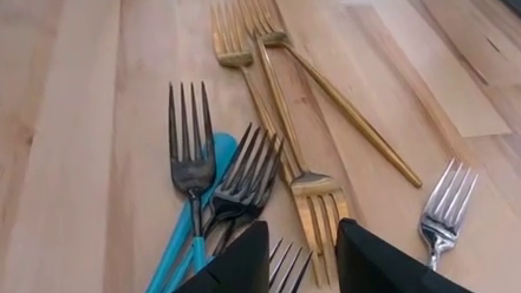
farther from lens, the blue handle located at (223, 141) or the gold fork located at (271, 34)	gold fork
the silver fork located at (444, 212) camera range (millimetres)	222
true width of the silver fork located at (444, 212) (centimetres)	2.2
